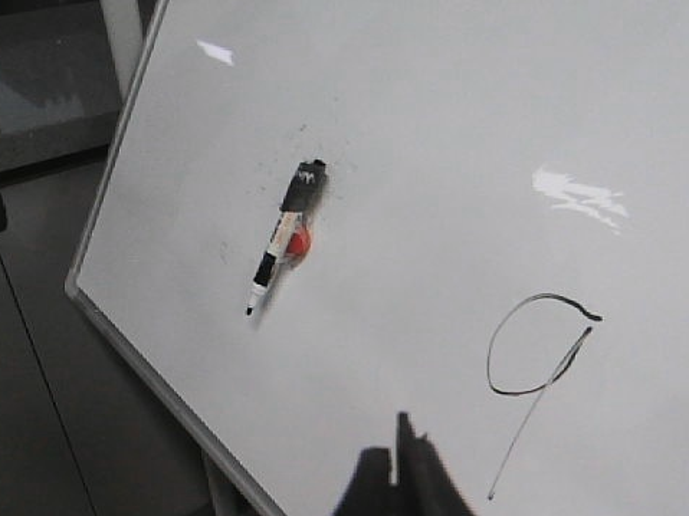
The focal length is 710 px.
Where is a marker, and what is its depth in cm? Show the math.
Location: (308, 181)
Endpoints: (246, 312), (317, 159)
Size in pixels = sqrt((317 - 246)^2 + (312 - 159)^2) = 169 px
Actual size: about 14.7 cm
Distance = focal length * actual size / size in pixels = 710 * 14.7 / 169 = 61.8 cm
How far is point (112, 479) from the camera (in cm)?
115.4
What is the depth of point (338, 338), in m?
0.56
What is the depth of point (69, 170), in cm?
88.3
